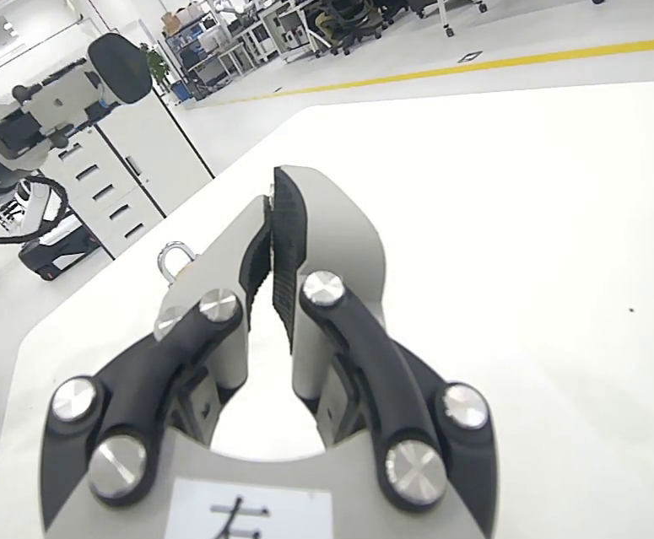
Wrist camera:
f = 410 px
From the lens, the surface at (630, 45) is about 1.73 metres away.
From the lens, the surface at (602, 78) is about 1.66 metres away.
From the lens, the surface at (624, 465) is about 0.16 metres away.
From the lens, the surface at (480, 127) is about 0.37 metres away.
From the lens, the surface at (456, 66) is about 2.50 metres away.
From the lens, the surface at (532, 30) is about 2.32 metres away.
